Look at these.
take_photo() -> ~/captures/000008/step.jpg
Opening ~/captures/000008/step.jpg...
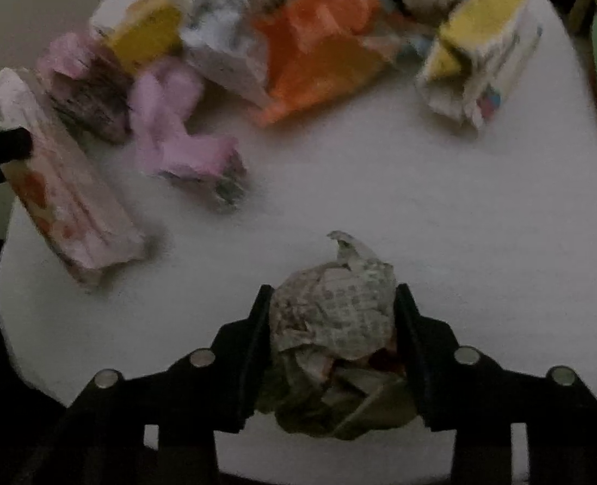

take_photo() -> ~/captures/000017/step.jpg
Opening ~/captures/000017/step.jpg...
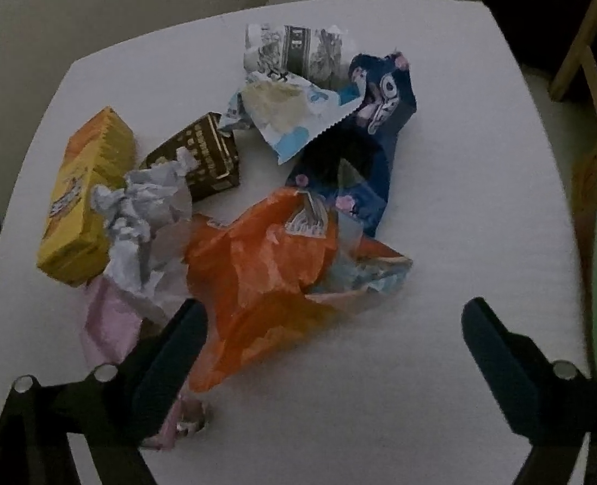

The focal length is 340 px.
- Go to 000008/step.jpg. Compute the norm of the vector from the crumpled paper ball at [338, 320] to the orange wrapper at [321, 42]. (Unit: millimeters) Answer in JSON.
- {"answer_mm": 137}
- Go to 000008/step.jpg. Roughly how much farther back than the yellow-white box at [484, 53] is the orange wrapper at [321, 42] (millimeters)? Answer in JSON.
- {"answer_mm": 40}
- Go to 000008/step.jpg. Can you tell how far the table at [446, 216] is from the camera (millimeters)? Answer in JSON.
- {"answer_mm": 161}
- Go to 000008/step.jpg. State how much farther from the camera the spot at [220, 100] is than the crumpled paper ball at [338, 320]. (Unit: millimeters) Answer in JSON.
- {"answer_mm": 128}
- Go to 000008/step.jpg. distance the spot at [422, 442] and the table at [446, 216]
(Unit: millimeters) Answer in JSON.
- {"answer_mm": 120}
